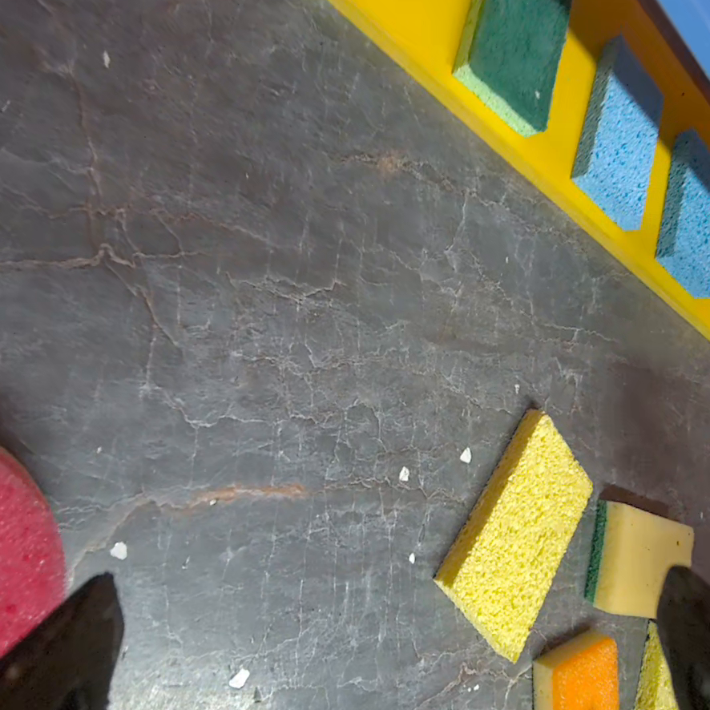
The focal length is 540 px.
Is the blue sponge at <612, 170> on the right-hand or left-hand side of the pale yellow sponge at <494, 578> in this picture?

right

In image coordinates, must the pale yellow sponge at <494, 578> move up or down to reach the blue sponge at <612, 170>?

up

